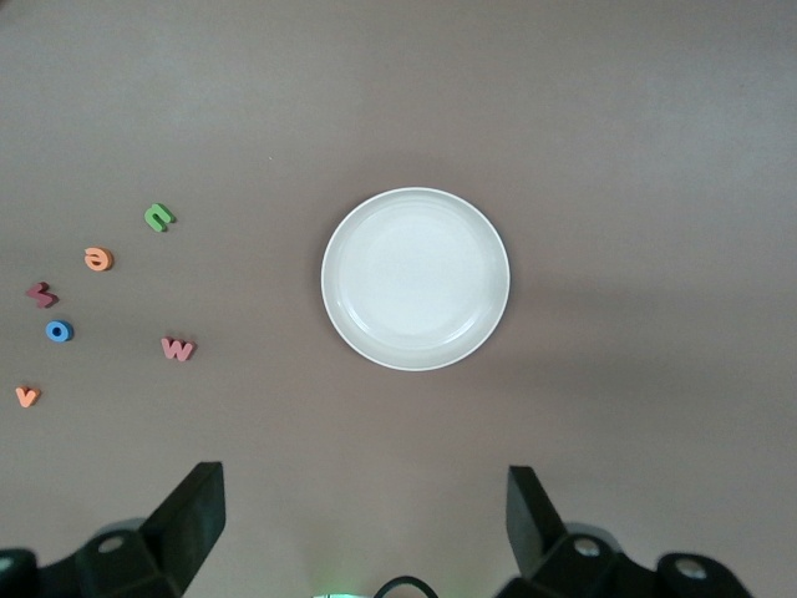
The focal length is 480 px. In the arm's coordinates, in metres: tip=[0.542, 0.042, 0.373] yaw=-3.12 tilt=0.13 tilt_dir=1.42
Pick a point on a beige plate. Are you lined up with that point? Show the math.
Beige plate: pixel (416, 278)
Spot straight below the gripper: (395, 273)
Error right in the picture ≈ 0.023 m
Error up in the picture ≈ -0.005 m
Picture right, in the arm's axes = (cos(yaw), sin(yaw)) = (cos(-3.12), sin(-3.12)) = (-1.000, -0.022)
Picture up, in the arm's axes = (-sin(yaw), cos(yaw)) = (0.022, -1.000)
Move = error right × picture right + error up × picture up = 0.023 × (-1.000, -0.022) + (-0.005) × (0.022, -1.000) = (-0.023, 0.004) m
Target = tip + move = (0.542, 0.042) + (-0.023, 0.004) = (0.519, 0.046) m
Length of the move = √((-0.023)² + 0.004²) = 0.023 m
Lined up (within 0.02 m)? 0.023 ≥ 0.02, so no
